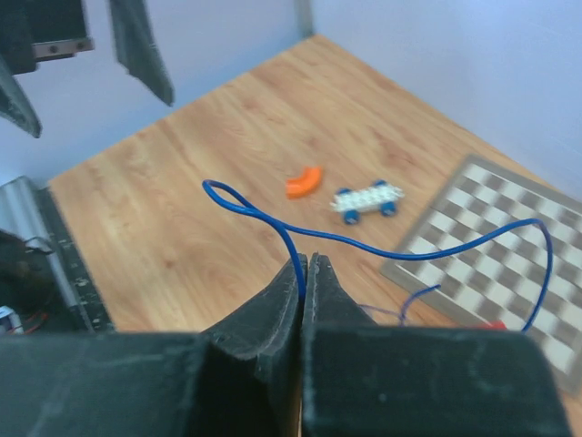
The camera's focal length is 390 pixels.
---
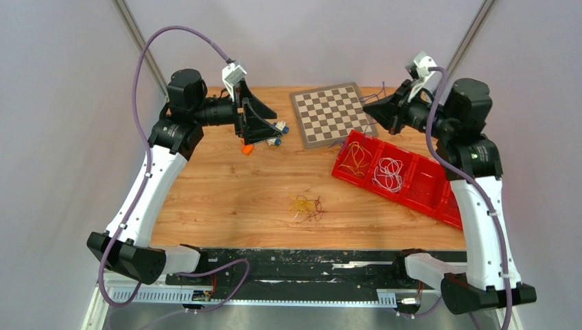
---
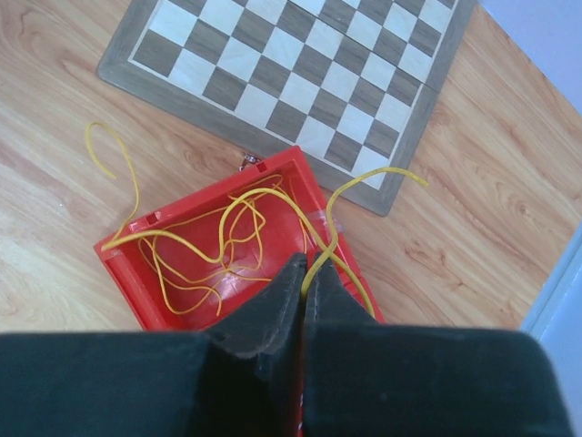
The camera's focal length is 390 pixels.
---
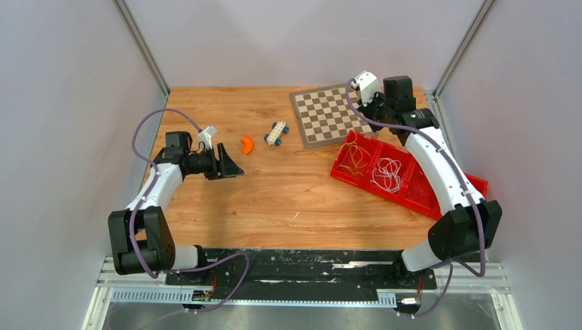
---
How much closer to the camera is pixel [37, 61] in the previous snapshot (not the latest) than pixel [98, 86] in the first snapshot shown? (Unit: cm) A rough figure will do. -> 47cm.
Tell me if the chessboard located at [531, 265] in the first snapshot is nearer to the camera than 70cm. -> Yes.
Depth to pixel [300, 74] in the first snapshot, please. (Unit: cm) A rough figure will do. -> Approximately 90cm.
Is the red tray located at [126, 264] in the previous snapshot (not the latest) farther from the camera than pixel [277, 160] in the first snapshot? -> No.
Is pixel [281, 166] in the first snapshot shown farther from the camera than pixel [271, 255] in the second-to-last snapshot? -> Yes.
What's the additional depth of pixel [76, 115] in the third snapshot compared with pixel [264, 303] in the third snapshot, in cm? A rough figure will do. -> Approximately 26cm.
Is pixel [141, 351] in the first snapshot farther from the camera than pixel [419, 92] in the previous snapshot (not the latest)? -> No.
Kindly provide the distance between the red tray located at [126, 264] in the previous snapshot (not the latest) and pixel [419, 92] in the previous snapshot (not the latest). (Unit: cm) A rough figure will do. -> Approximately 32cm.
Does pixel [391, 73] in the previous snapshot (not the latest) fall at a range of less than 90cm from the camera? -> Yes.
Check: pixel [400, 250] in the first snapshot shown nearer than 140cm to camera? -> Yes.
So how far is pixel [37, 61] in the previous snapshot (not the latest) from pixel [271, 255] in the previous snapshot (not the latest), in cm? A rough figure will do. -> Approximately 26cm.
